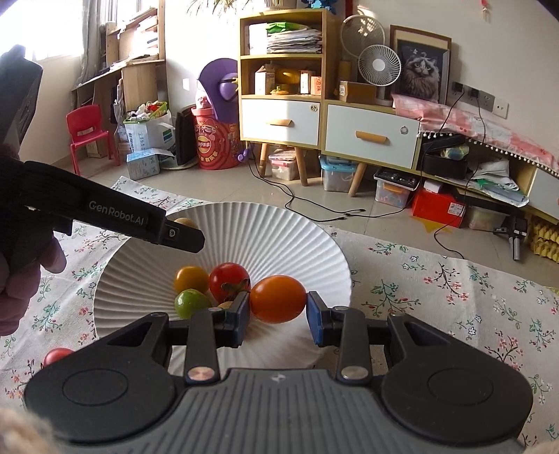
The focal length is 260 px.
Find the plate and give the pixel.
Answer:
[287,237]

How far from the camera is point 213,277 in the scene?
0.198 metres

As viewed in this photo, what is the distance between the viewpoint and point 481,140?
0.685 meters

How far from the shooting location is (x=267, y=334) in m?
0.178

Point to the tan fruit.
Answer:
[184,221]

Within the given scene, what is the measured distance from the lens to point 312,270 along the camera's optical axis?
21.5 cm

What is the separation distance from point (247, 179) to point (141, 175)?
2.075ft

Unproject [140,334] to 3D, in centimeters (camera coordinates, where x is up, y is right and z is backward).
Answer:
(-3.3, -4.6, -7.4)

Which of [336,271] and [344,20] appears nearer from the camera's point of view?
[336,271]

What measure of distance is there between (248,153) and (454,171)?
3.043ft

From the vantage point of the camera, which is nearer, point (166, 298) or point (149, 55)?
point (166, 298)

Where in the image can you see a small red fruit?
[56,354]

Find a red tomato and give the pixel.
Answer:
(229, 281)

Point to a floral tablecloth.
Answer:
(437, 290)

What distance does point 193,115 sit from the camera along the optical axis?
1.201 metres

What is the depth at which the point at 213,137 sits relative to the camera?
1.238 m

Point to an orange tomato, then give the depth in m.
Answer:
(278,299), 0.134 m

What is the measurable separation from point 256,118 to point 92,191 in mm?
1091

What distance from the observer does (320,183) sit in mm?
1193

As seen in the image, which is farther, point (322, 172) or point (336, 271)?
point (322, 172)

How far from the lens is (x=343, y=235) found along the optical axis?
0.296 meters

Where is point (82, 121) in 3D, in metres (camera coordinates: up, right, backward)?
(0.867, -1.445, -1.387)

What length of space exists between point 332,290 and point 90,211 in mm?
164
